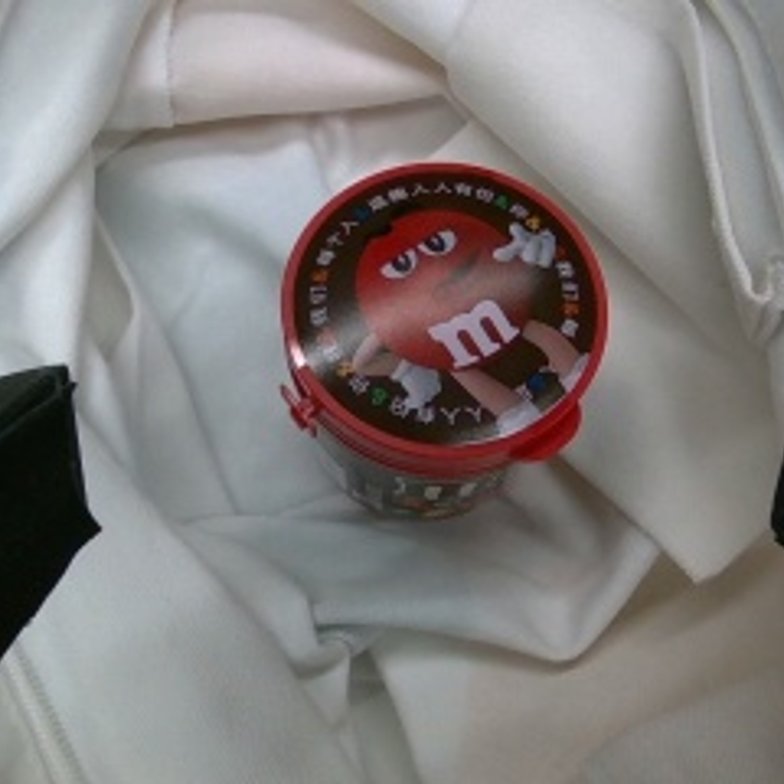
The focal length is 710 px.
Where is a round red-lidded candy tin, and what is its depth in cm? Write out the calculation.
Position in the image: (442, 285)
Edges: (289, 339), (602, 339)
Apparent size = 602 - 289 = 313 px
Actual size ≈ 6.1 cm
Distance = focal length * actual size / apparent size = 710 * 6.1 / 313 = 13.8 cm
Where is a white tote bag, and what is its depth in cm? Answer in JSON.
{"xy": [73, 161], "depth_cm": 19.0}
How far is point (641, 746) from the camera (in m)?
0.154
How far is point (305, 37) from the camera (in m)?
0.230
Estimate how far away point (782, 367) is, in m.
0.156
